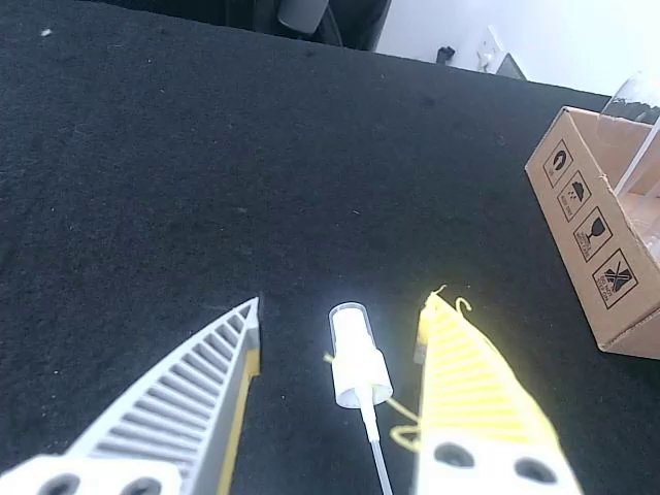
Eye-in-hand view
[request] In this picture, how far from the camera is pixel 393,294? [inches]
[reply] 9.7 in
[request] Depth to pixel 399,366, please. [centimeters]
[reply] 21.9 cm
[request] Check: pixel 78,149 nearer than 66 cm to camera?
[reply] Yes
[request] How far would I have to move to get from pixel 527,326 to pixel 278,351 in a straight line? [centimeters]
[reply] 13.4 cm
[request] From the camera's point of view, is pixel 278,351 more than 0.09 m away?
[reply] Yes
